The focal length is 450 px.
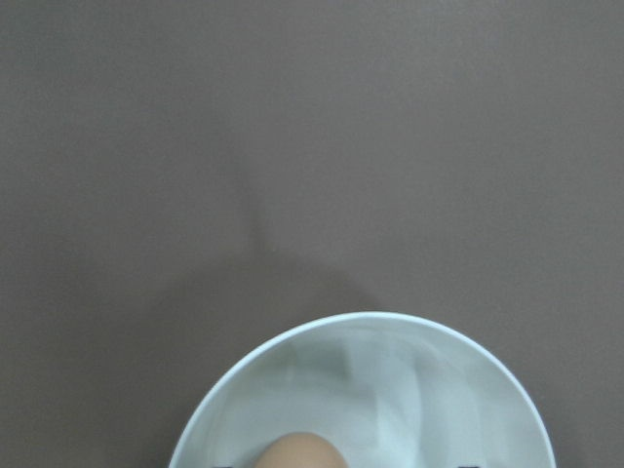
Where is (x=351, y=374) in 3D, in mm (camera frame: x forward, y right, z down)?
(169, 15, 52)

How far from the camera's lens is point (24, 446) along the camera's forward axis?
0.16 metres

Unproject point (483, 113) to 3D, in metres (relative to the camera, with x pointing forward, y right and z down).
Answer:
(0.190, 0.072, -0.052)

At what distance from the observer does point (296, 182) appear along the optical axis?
7.05 inches

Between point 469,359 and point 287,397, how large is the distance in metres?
0.07

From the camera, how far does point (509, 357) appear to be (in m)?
0.19

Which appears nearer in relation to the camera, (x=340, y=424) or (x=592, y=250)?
(x=340, y=424)

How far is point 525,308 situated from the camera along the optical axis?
7.47 inches

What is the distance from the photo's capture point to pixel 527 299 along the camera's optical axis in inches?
7.48

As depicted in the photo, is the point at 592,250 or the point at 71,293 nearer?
the point at 71,293

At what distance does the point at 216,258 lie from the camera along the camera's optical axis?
174 millimetres

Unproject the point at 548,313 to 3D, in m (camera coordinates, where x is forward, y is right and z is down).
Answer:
(0.191, 0.100, 0.032)

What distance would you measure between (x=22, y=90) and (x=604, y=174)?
0.781ft

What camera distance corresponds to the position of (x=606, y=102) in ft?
0.65

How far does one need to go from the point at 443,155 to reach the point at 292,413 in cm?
11.8

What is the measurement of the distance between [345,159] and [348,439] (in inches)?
4.23

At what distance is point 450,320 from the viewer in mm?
186

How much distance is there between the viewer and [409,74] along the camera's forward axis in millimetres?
187

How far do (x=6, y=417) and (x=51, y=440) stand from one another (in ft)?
0.06

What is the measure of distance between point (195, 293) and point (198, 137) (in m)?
0.06

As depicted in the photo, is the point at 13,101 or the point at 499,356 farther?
the point at 499,356
